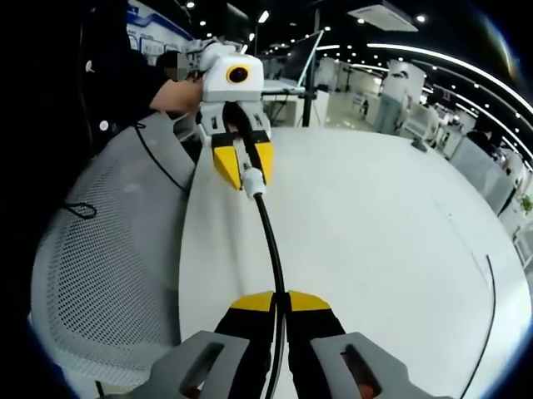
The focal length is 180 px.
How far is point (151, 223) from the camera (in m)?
0.22
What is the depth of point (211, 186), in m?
0.34
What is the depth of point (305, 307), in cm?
8.0
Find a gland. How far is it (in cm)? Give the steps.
Pixel: (252, 185)
Opposite edges: (242, 187), (262, 178)
Size in pixels = √((262 - 242)² + (187 - 178)²) = 22 px
Physical size ≈ 2.0 cm
Distance from the camera = focal length · physical size / size in pixels = 180 · 2.0 / 22 = 16.4 cm
